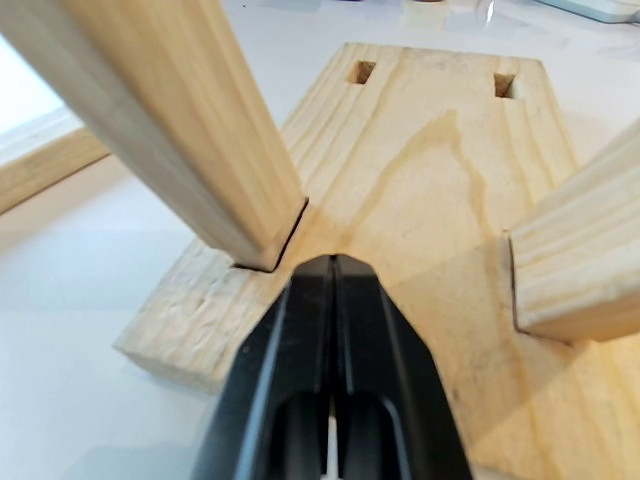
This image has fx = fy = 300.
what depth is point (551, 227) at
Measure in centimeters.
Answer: I'd estimate 8.6 cm.
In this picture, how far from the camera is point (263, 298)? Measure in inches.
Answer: That's 3.8 in.
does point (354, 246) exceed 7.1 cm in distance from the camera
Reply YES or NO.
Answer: YES
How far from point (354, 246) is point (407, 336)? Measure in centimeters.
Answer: Roughly 4.9 cm in a straight line.
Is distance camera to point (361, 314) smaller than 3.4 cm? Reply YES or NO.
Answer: NO
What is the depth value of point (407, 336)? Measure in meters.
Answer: The camera is 0.064 m from point (407, 336).
